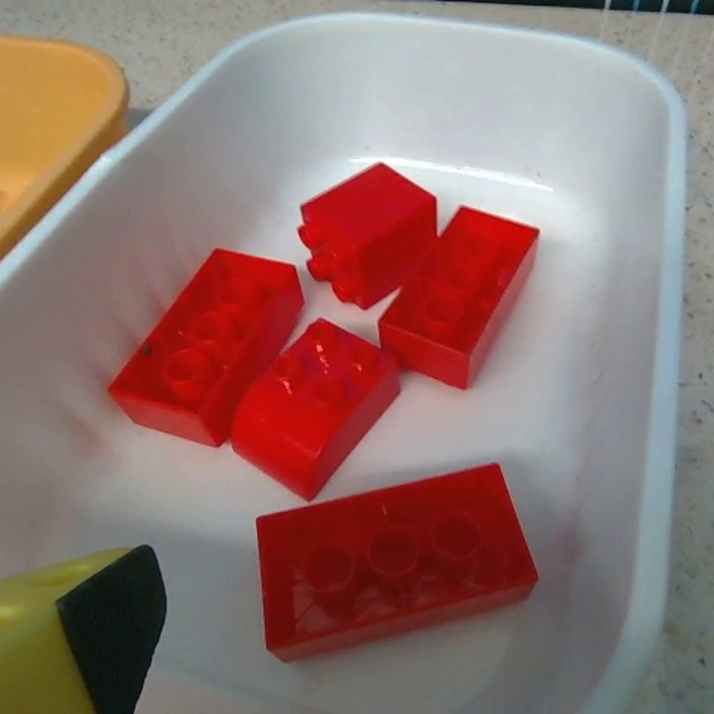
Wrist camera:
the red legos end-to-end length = 6 centimeters
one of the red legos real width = 3 centimeters
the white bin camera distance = 23 centimeters
